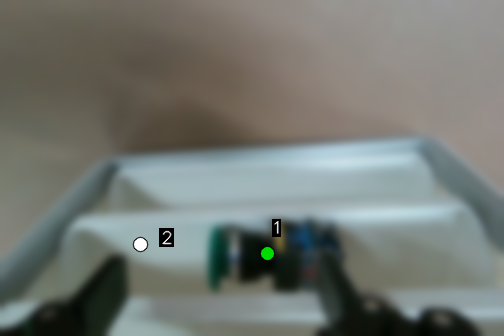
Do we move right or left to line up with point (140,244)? left
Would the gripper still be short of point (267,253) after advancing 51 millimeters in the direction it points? no
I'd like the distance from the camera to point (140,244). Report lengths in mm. 214
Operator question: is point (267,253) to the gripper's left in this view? no
